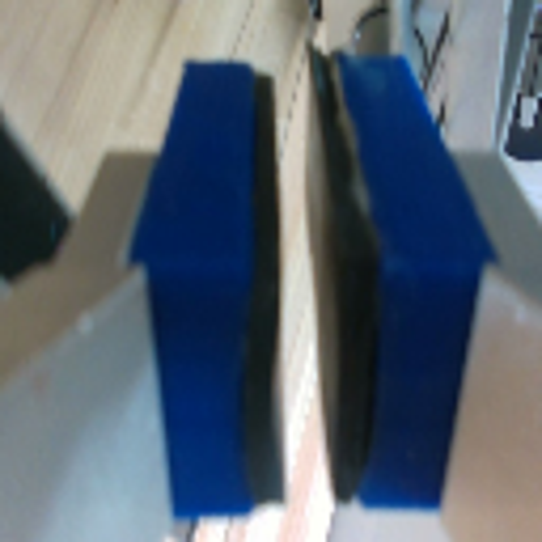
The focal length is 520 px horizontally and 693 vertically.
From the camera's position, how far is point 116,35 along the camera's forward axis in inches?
5.83

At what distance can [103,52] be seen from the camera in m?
0.145

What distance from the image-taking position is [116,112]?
6.03 inches

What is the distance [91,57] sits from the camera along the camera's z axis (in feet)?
0.463

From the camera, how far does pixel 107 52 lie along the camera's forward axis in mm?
146

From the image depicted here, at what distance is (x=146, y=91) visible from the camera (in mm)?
162

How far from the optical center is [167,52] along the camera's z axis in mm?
169
